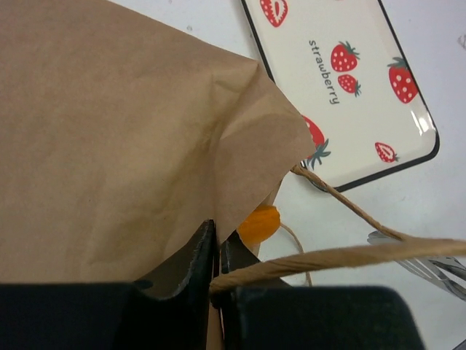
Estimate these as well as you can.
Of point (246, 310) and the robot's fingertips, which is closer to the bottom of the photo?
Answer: point (246, 310)
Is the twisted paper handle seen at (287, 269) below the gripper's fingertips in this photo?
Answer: yes
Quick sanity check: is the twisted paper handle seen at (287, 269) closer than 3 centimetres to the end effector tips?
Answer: no
